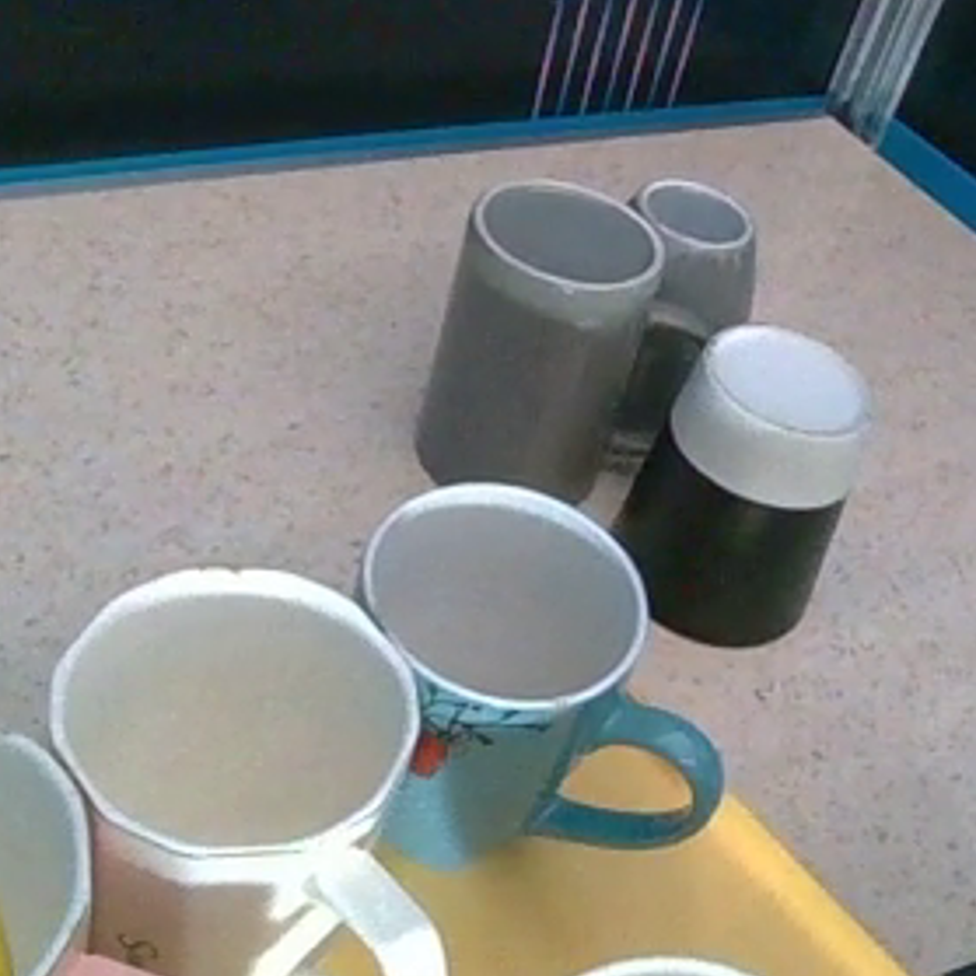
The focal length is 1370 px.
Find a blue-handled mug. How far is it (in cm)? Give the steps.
Location: (508, 603)
Edge pixels: (518, 488), (558, 836)
Size in the image = sqrt((558 - 518)^2 + (836 - 488)^2) = 350 px
Real size ≈ 10.7 cm
Distance from the camera = focal length * real size / size in the image = 1370 * 10.7 / 350 = 41.9 cm
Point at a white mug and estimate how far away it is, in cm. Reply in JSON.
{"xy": [229, 708], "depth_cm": 34.7}
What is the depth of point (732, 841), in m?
0.461
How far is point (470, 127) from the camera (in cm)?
81.9
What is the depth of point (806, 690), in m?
0.532
